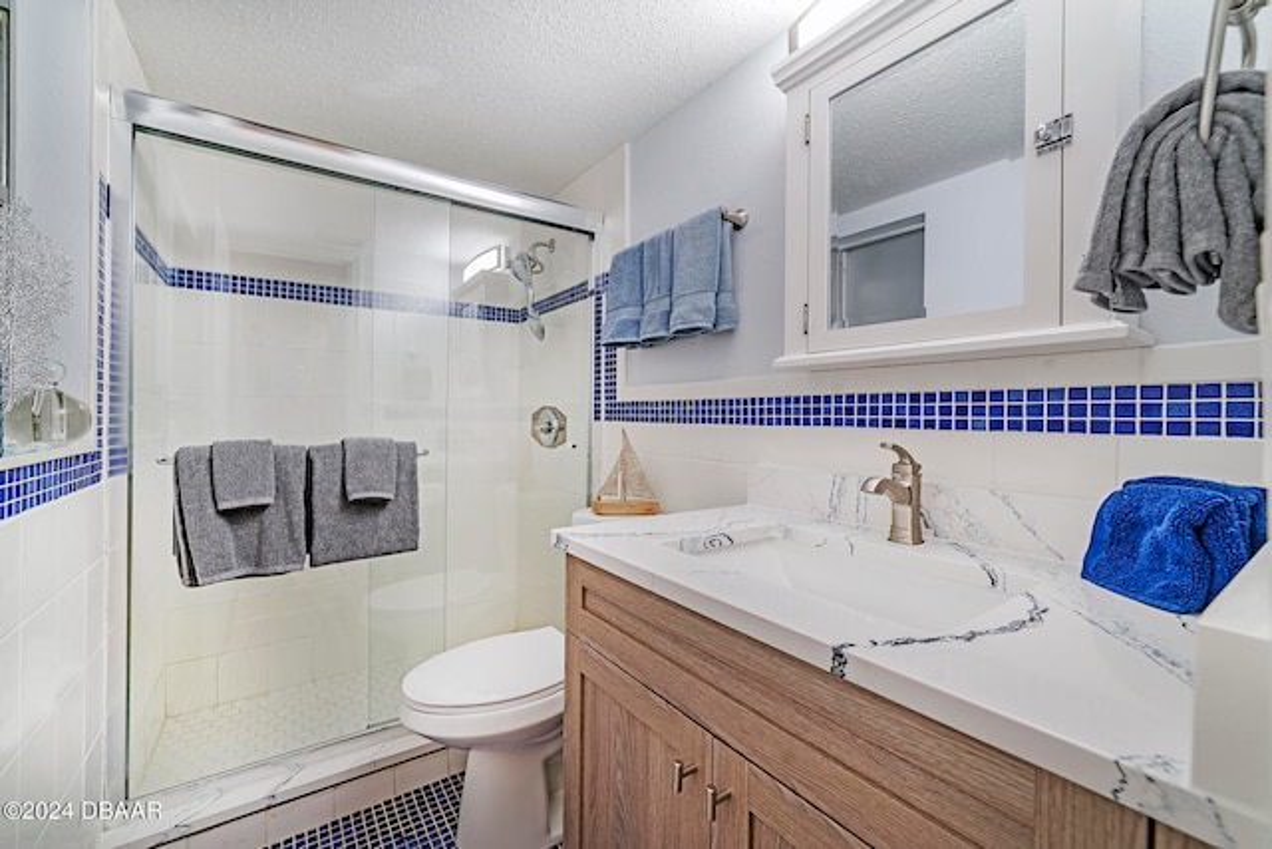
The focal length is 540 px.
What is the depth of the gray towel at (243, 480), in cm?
154.3
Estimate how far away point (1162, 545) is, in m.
0.660
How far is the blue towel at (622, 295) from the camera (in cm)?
179.2
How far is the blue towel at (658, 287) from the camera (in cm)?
168.1
